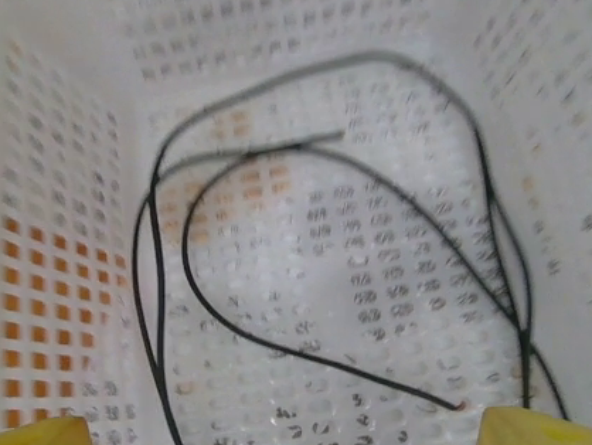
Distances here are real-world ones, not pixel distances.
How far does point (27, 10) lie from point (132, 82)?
0.074m

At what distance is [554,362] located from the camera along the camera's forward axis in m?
0.253

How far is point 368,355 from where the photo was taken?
26.5cm

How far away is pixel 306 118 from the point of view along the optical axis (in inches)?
12.18

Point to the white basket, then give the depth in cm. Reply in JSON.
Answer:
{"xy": [2, 223], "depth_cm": 20.3}

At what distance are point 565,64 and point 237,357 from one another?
19.6cm

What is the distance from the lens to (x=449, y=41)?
0.309 m

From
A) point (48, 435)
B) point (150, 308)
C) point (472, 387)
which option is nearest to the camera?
point (48, 435)

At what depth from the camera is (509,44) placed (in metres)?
0.268

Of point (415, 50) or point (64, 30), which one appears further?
point (415, 50)

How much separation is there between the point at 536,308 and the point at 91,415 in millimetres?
206

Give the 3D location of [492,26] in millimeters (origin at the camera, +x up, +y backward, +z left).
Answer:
(97, -280, -97)

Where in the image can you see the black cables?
(303, 355)

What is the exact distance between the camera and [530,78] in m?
0.257

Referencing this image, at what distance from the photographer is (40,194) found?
228 mm

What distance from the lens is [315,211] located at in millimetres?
291

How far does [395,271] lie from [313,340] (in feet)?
0.176

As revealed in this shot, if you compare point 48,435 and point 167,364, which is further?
point 167,364

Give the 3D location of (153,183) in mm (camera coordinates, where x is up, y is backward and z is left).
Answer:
(21, -300, 78)
